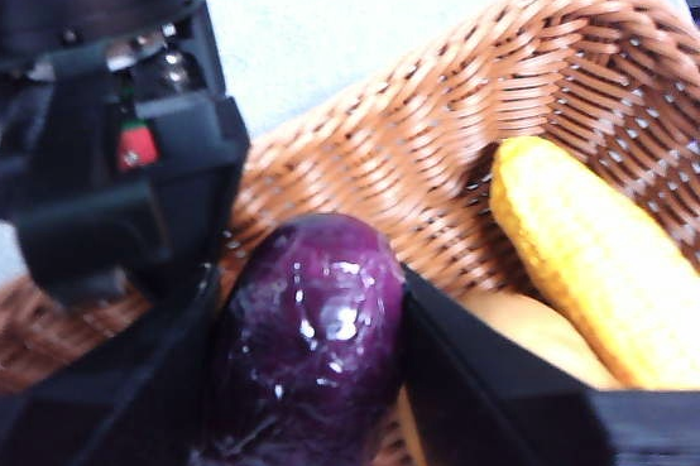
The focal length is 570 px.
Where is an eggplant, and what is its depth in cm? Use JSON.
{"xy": [305, 371], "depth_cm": 9.8}
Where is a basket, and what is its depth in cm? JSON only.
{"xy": [580, 62], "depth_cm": 24.2}
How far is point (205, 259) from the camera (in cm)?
15.3
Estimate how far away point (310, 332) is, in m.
0.10
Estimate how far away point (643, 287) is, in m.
0.21
